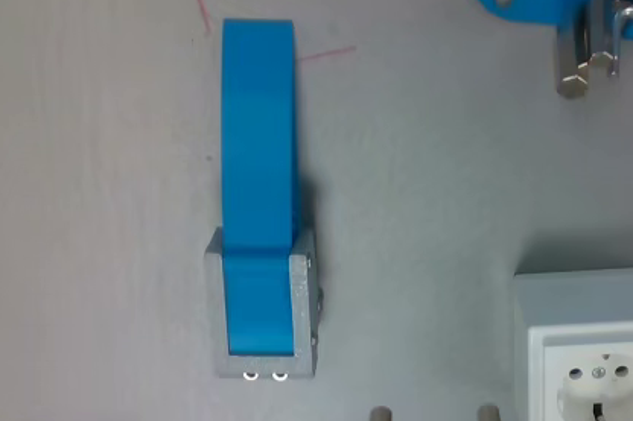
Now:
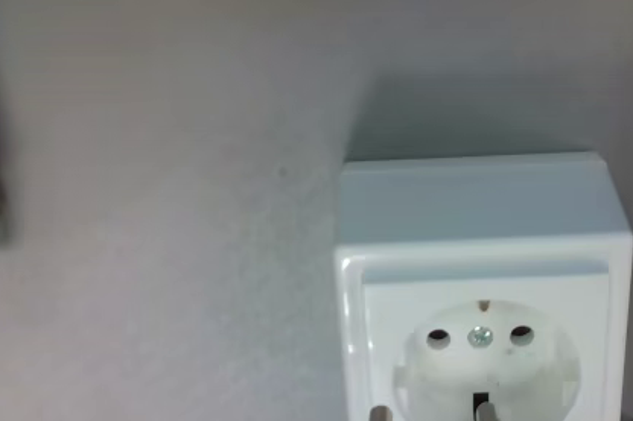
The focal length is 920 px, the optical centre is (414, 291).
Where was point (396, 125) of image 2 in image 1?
[546, 254]
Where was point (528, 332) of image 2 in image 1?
[625, 369]
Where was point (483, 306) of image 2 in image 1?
[605, 357]
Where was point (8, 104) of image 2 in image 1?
[335, 247]
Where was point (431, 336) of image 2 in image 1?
[571, 372]
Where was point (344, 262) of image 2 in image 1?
[531, 335]
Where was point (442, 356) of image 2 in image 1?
[576, 383]
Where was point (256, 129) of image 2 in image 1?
[468, 258]
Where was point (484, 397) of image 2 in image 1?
[599, 406]
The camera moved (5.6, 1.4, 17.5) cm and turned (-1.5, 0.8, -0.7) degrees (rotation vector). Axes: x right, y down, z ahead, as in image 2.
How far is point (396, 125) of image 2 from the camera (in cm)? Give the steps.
In image 1: (546, 254)
Lens distortion: small
Without the rotation = (546, 254) rotated by (1.5, -0.8, 0.7) degrees = (534, 231)
Shift in x = 534 − 396 = 138 px
Pixels from centre = 534 − 414 = 120 px
Depth = (focal length × move right − pixels from centre × move ahead) ÷ shift = (920 × 5.6 − 120 × 17.5) ÷ 138 = (5152 − 2100) ÷ 138 = 3052 ÷ 138 = 22.1 cm
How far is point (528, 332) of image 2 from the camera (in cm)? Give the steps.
In image 1: (625, 369)
Lens distortion: small
Without the rotation = (625, 369) rotated by (1.5, -0.8, 0.7) degrees = (610, 347)
Shift in x = 610 − 528 = 82 px
Pixels from centre = 610 − 414 = 196 px
Depth = (focal length × move right − pixels from centre × move ahead) ÷ shift = (920 × 5.6 − 196 × 17.5) ÷ 82 = (5152 − 3430) ÷ 82 = 1722 ÷ 82 = 21.0 cm
